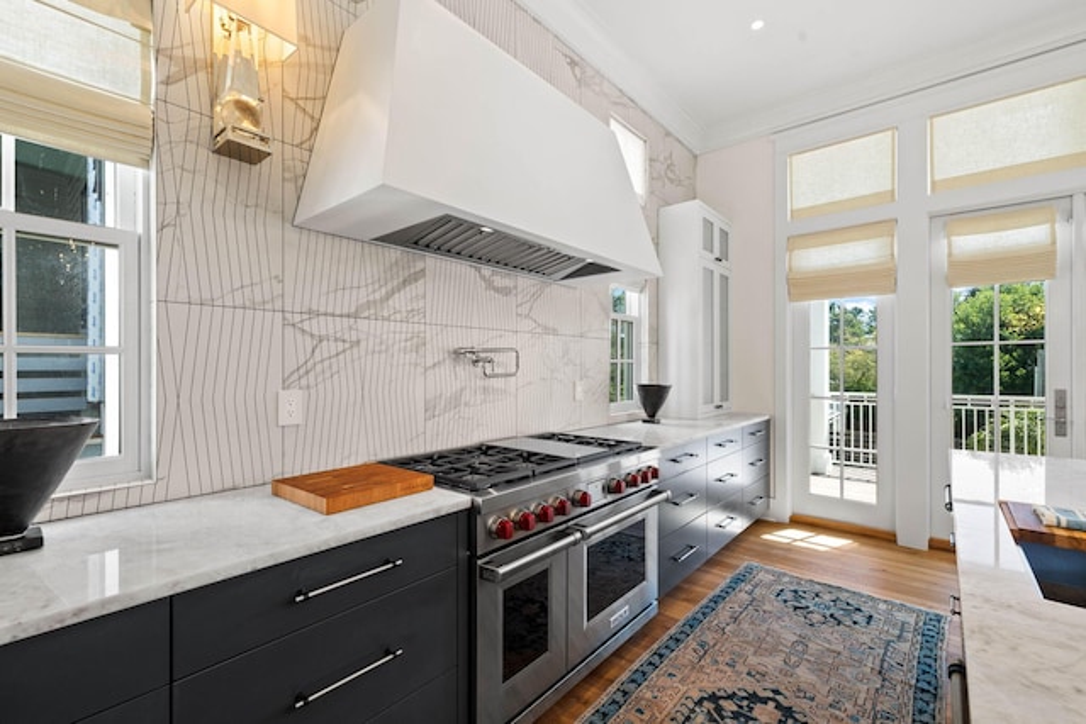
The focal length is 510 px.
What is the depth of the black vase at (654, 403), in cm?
329.3
